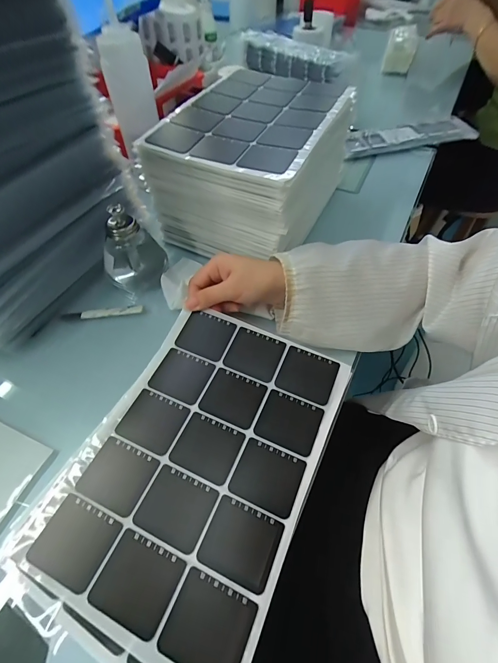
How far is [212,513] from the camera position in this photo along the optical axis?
0.259 meters

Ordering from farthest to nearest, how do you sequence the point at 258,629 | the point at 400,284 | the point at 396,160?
1. the point at 396,160
2. the point at 400,284
3. the point at 258,629

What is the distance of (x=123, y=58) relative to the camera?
44.0 cm

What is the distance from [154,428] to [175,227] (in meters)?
0.288

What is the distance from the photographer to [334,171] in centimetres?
52.3

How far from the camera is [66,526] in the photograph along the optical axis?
0.835ft

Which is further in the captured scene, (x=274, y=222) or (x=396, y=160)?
(x=396, y=160)

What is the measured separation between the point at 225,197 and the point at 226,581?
0.367 meters

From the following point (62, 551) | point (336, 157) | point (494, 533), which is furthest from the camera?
point (336, 157)

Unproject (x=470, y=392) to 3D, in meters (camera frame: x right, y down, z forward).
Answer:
(0.175, 0.048, 0.253)

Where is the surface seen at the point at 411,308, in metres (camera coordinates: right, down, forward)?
(0.187, -0.027, 0.368)

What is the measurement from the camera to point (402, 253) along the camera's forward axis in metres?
0.369

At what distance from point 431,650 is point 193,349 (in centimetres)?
29.6

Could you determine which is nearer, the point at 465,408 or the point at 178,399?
the point at 465,408

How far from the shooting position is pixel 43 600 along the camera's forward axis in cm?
22.8

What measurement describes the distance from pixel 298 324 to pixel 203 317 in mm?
107

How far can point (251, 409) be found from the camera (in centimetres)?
31.0

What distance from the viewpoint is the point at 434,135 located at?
626 mm

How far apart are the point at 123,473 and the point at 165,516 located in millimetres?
53

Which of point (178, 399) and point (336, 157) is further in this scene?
point (336, 157)

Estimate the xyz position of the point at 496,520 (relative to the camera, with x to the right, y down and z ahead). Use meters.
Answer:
(0.155, 0.119, 0.200)

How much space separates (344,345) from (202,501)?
0.215 metres

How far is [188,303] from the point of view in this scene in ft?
1.199
